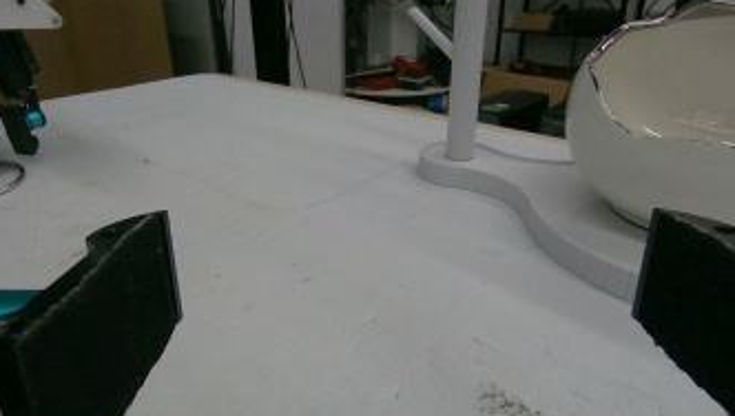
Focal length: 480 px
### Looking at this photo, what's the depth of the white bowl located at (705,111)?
About 27 centimetres.

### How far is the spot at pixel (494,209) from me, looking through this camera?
About 30 centimetres.

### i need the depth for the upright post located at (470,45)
About 31 centimetres.

